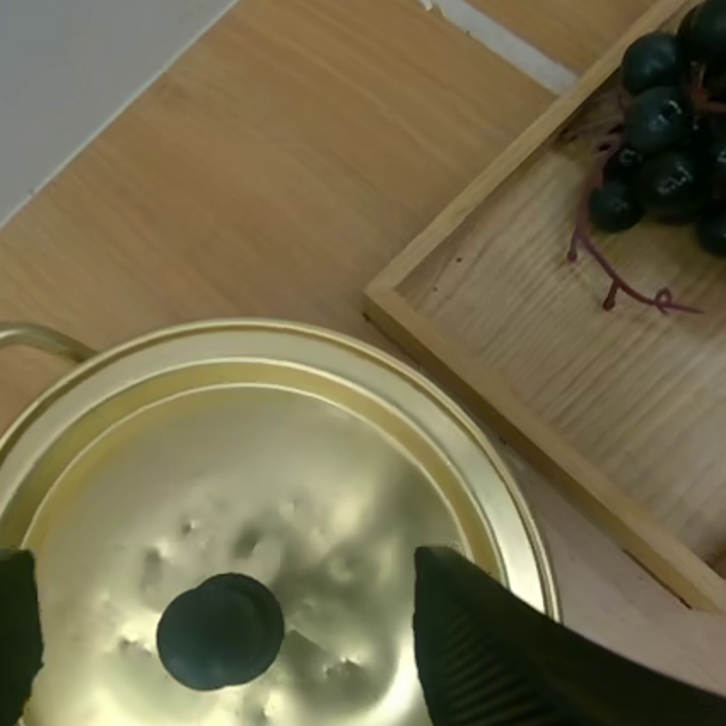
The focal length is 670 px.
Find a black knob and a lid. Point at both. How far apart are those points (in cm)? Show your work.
Black knob: pixel (221, 631), depth ≈ 17.2 cm
Lid: pixel (255, 474), depth ≈ 21.0 cm
Gap in the image plane ≈ 3.8 cm
Depth gap = 21.0 - 17.2 = 3.8 cm
Total distance = sqrt(gap in the image plane^2 + depth gap^2) = sqrt(3.8^2 + 3.8^2) = 5.4 cm
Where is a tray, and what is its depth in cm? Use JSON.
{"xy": [684, 426], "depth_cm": 25.5}
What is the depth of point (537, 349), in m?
0.27
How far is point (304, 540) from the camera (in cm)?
20.1
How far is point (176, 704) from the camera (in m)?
0.19
